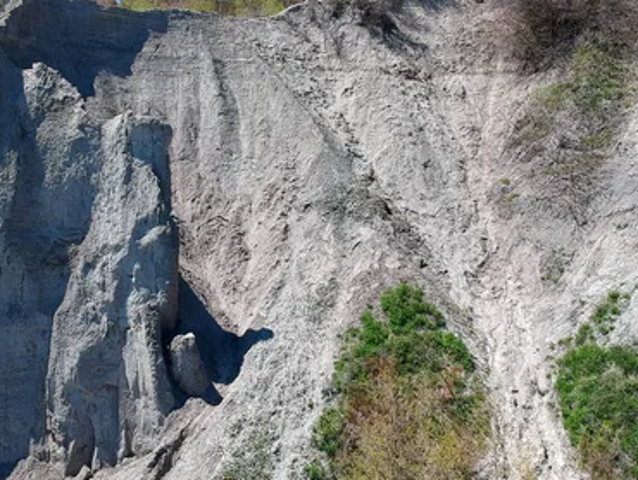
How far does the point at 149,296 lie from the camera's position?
57.3ft

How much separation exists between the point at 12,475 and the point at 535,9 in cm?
1741

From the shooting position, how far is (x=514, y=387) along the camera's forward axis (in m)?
17.0

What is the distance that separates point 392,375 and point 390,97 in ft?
29.7

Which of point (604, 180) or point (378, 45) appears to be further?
point (378, 45)

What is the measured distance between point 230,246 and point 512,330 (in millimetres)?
6856

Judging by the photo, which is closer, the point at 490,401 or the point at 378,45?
the point at 490,401

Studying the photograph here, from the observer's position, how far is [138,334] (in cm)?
1727

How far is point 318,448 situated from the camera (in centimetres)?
1584

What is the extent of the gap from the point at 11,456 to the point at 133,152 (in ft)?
21.6

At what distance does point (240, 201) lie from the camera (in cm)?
2134

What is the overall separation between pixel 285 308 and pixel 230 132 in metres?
6.14

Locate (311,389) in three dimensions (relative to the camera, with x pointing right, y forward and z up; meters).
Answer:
(-0.14, 16.80, -2.84)

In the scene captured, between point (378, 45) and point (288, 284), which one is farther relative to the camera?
point (378, 45)

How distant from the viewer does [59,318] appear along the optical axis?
18.2 m

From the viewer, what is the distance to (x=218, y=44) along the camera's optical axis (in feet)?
79.4

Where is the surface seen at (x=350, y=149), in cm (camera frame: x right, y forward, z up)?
(82, 2193, 231)

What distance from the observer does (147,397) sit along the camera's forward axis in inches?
667

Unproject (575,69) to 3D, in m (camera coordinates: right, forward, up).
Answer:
(6.73, 22.15, 4.46)

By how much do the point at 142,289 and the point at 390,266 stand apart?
206 inches

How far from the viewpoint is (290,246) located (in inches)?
776
